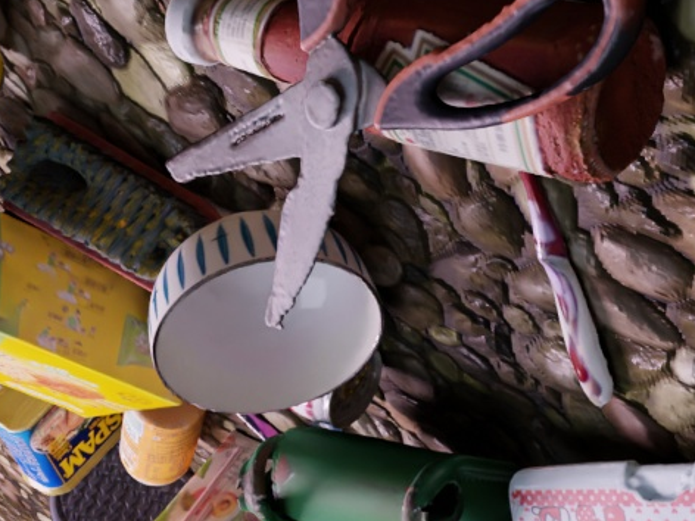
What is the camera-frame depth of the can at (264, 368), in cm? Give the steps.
Edge pixels: (151, 347), (379, 368)
Actual span across the line of sight ~ 13.0 cm
Apparent span = sqrt((379 - 151)**2 + (368 - 347)**2) = 229 px
Focal length ~ 1350 px
Depth = focal length * actual span / apparent span = 1350 * 13.0 / 229 = 76.6 cm
